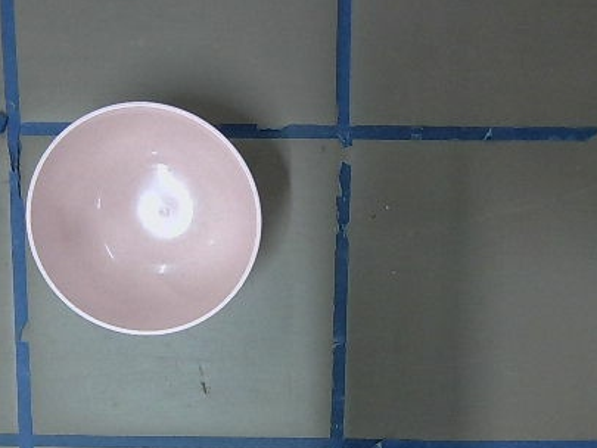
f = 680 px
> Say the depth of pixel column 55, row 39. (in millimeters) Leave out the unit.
486
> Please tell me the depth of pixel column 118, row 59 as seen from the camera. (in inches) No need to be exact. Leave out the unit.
19
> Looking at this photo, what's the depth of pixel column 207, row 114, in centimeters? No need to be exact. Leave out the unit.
49
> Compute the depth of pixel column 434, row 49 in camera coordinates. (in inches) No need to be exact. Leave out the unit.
19
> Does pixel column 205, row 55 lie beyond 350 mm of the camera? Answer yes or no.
Yes
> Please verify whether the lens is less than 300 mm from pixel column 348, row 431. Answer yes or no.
No
